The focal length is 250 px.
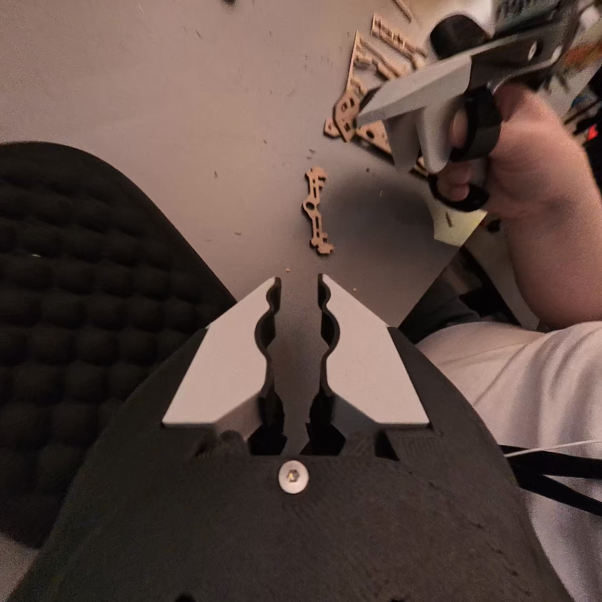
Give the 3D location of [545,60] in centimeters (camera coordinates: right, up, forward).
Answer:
(13.7, 13.5, 14.2)

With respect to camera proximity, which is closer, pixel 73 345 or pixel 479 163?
pixel 73 345

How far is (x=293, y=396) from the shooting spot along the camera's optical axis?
160mm

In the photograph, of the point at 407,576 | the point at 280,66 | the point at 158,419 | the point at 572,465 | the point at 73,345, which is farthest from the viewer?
the point at 280,66

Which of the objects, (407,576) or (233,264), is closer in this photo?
(407,576)

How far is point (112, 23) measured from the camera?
172mm

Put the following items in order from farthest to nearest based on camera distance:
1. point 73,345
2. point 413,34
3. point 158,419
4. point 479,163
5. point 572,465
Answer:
1. point 413,34
2. point 479,163
3. point 572,465
4. point 73,345
5. point 158,419

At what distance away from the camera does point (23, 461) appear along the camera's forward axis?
9.5cm

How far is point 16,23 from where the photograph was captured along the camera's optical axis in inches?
5.86

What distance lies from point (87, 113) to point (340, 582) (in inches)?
9.29

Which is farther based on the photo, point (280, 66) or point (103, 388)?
point (280, 66)

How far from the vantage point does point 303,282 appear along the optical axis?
18.2 cm

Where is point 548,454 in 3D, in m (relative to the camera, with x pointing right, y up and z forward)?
(0.164, -0.101, 0.167)

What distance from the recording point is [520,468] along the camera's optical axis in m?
0.17

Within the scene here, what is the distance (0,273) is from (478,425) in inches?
7.11

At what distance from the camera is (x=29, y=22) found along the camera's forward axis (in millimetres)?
152

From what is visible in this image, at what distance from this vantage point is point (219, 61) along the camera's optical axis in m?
0.20

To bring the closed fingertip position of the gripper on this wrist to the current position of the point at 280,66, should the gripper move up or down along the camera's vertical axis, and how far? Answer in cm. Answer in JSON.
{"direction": "up", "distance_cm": 19.3}

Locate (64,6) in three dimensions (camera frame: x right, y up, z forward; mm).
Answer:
(-152, 189, 162)

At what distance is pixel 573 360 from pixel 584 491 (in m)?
0.09

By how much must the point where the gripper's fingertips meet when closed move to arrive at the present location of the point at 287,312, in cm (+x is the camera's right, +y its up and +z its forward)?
(-0.9, -2.2, 1.9)

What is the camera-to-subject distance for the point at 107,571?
0.130 feet

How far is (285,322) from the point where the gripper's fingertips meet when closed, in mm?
35

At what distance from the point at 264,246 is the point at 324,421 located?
0.12m

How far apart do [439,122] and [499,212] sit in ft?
0.38

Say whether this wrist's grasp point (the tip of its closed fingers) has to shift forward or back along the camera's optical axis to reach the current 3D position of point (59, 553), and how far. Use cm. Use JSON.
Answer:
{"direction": "back", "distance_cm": 10.9}
